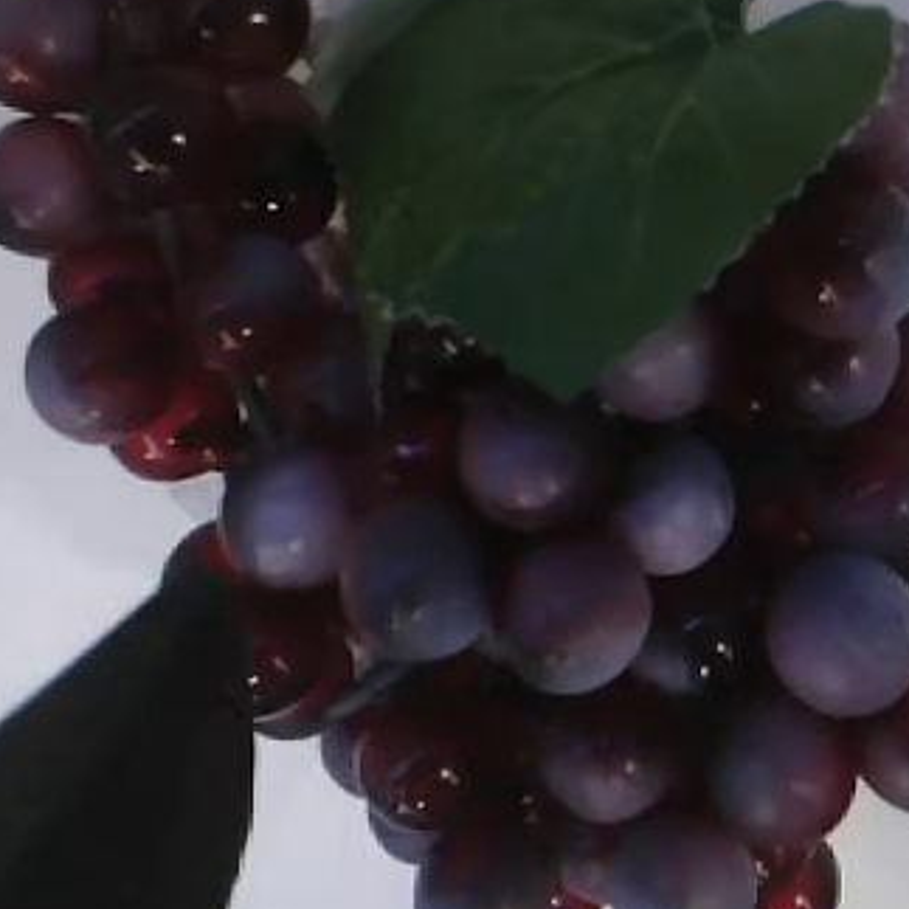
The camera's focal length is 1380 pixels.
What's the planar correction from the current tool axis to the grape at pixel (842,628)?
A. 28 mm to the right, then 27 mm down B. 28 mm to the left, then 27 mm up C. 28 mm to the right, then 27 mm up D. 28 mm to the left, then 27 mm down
A. 28 mm to the right, then 27 mm down
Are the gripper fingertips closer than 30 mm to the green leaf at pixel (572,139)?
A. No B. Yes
A. No
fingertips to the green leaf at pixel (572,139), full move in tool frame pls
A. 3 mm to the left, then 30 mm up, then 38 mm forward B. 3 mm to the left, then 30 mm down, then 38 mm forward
A. 3 mm to the left, then 30 mm up, then 38 mm forward
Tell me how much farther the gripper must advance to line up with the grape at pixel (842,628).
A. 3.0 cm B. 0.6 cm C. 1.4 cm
A. 3.0 cm
